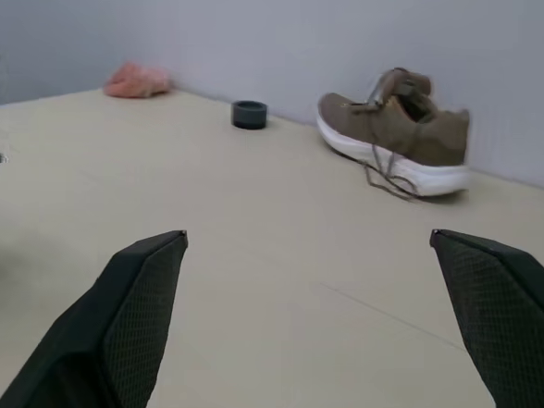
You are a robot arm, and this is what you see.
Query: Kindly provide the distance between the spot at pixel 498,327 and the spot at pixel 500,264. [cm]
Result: I'd say 1.3 cm.
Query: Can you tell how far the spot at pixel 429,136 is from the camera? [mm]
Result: Close to 441 mm.
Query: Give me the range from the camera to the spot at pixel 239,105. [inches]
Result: Close to 25.3 in.
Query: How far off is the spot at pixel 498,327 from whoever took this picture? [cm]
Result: Approximately 7.3 cm.
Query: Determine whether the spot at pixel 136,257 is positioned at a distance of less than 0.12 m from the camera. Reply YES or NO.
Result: YES
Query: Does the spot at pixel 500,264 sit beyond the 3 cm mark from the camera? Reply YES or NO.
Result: YES
